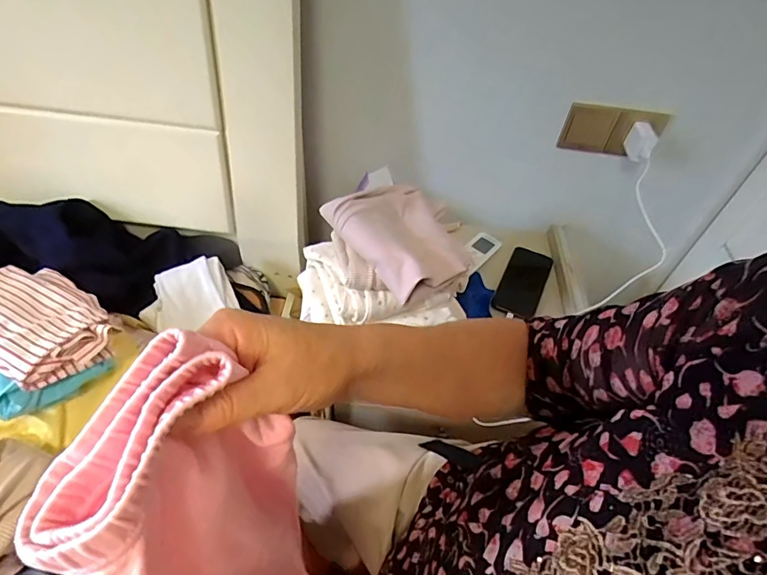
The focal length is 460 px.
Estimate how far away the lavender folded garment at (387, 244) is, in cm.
69.3
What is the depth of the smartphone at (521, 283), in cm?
97.0
